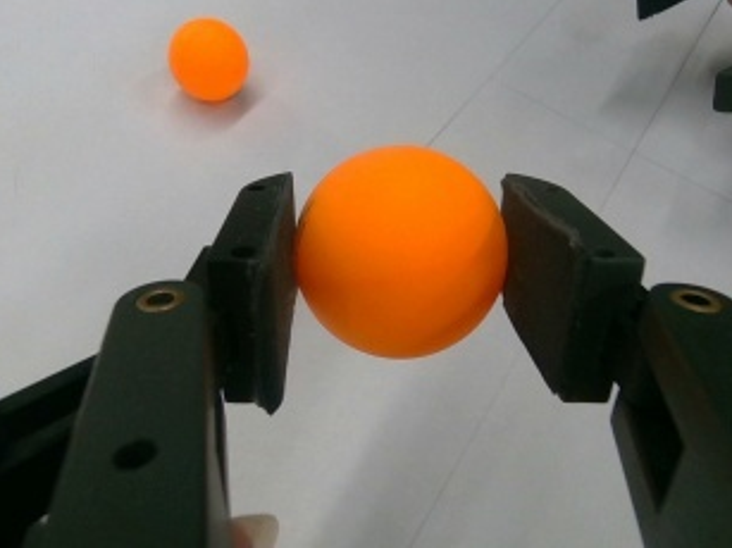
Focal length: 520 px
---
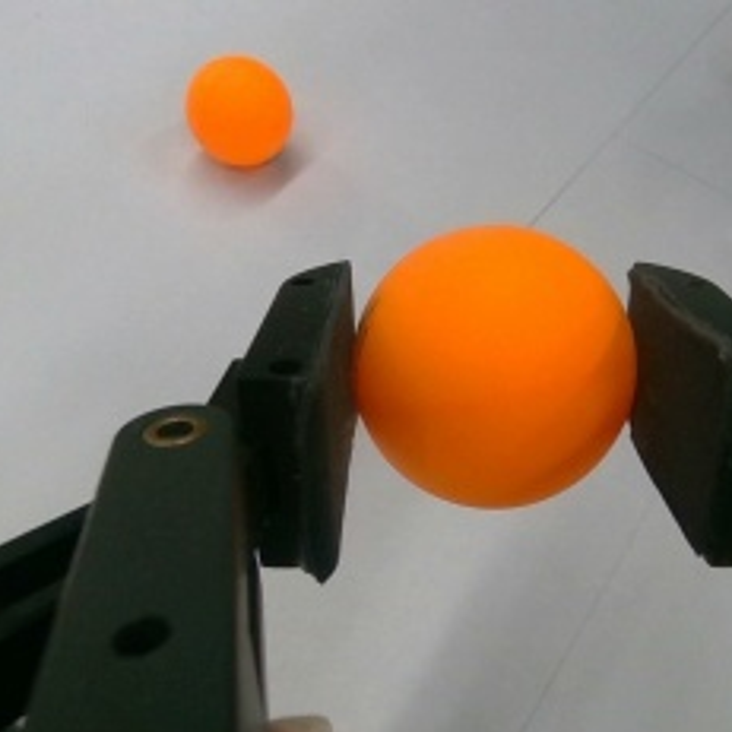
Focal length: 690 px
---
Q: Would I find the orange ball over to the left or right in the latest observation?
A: left
